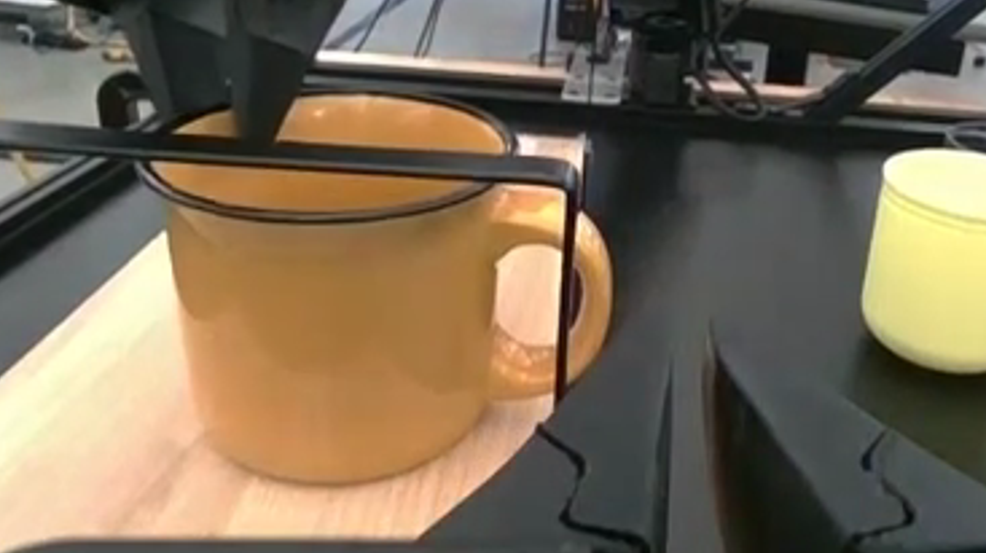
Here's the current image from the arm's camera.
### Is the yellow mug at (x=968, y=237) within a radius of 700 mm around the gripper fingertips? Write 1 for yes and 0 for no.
1

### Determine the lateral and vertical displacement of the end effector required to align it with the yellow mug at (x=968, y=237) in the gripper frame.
right by 148 mm, then down by 85 mm

